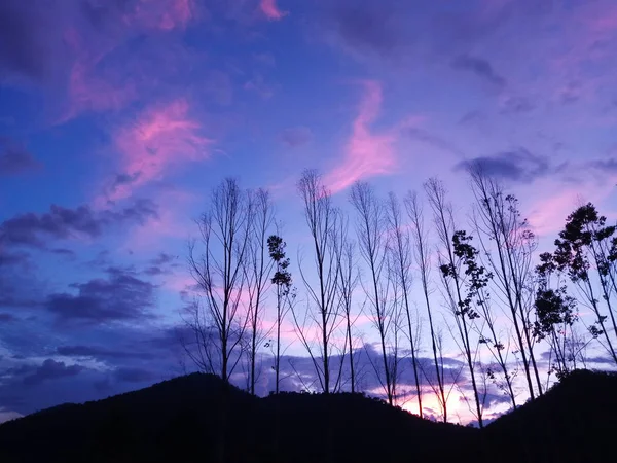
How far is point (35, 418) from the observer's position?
109 feet

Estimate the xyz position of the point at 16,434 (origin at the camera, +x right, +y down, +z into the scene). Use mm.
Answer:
(-20882, 14547, 30281)

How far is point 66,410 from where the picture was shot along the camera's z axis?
3338 centimetres

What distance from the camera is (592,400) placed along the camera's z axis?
87.5 feet

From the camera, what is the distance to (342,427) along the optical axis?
96.6 feet

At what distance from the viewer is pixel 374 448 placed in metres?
26.9

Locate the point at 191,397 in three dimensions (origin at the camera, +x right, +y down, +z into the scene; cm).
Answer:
(-910, 1295, 3297)

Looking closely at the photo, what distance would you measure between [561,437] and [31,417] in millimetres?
37835

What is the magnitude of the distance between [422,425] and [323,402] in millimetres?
7699

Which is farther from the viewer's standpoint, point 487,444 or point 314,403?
point 314,403

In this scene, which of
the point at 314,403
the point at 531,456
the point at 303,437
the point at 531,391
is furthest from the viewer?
the point at 314,403

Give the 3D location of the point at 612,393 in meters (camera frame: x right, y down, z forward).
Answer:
(19.56, 10.43, 27.22)

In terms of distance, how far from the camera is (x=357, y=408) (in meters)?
32.2

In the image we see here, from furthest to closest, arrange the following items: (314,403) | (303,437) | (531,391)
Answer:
(314,403)
(303,437)
(531,391)

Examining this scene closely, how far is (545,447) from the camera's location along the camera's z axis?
22.0 metres

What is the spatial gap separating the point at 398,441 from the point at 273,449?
857 centimetres

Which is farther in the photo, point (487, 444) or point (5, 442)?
point (5, 442)

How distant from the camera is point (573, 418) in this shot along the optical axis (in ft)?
81.5

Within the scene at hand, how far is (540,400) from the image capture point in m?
24.7

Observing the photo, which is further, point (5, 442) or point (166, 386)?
point (166, 386)

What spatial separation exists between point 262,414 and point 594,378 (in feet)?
77.6

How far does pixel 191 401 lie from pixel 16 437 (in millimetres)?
11937

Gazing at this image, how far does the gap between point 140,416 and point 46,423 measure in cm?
749
